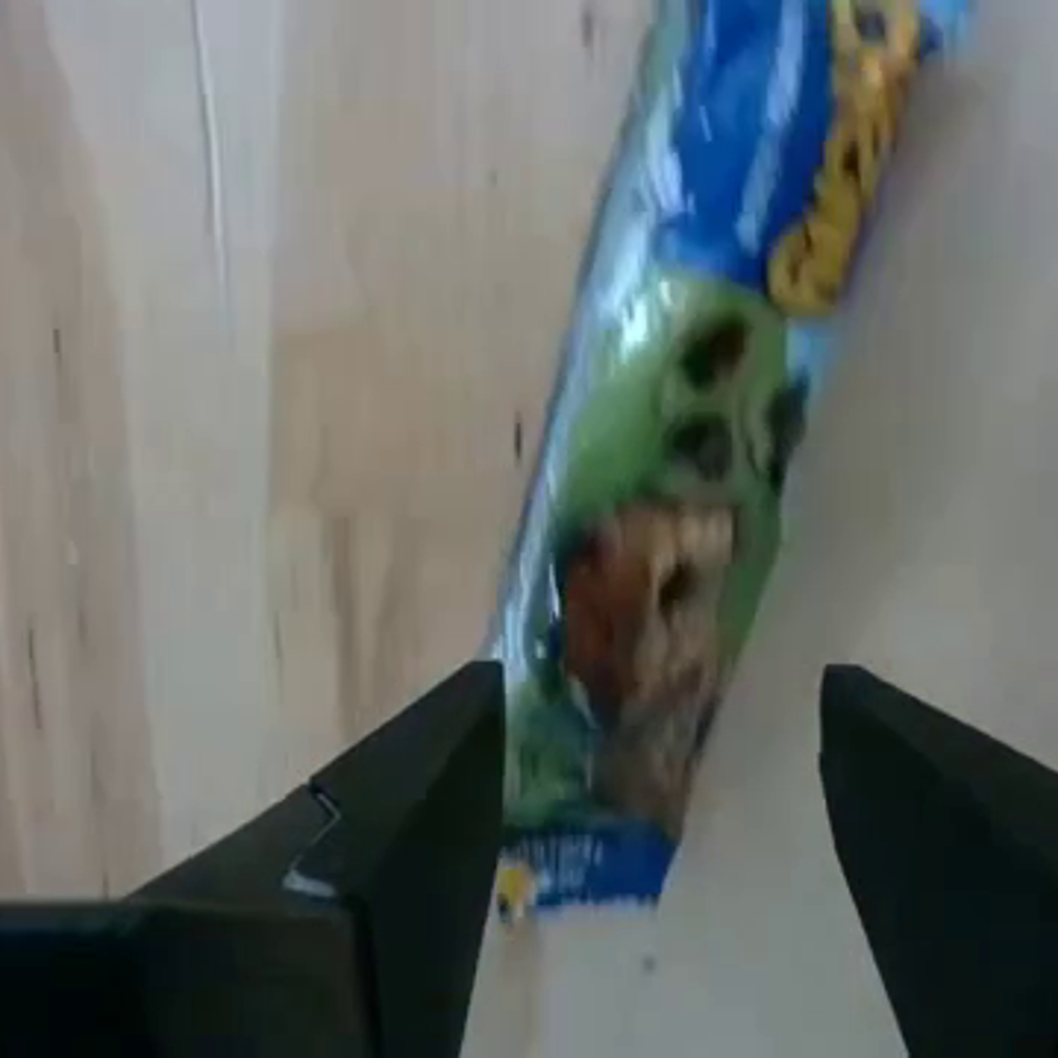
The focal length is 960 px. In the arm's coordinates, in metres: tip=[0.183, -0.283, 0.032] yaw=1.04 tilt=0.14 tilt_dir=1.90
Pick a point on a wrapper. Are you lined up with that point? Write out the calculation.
Wrapper: pixel (774, 74)
Spot straight below the gripper: (621, 612)
Gap right in the image ≈ 0.012 m
Gap up in the image ≈ 0.068 m
Image right, in the arm's axes = (cos(yaw), sin(yaw)) = (cos(1.04), sin(1.04)) = (0.506, 0.862)
Image up, in the arm's axes = (-sin(yaw), cos(yaw)) = (-0.862, 0.506)
Move = gap right × image right + gap up × image up = 0.012 × (0.506, 0.862) + 0.068 × (-0.862, 0.506) = (-0.053, 0.045) m
Goal = tip + move = (0.183, -0.283) + (-0.053, 0.045) = (0.130, -0.238) m
Length of the move = √((-0.053)² + 0.045²) = 0.070 m
Lined up (within 0.02 m)? 0.070 ≥ 0.02, so no
